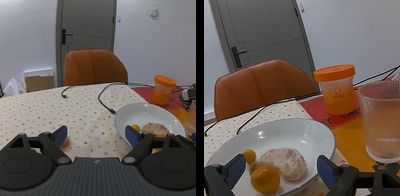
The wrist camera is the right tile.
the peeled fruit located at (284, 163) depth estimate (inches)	8.9
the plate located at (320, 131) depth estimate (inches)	10.7
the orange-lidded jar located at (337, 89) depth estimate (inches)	15.0
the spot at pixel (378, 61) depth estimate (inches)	33.3
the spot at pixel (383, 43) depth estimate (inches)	29.8
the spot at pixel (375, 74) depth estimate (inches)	36.1
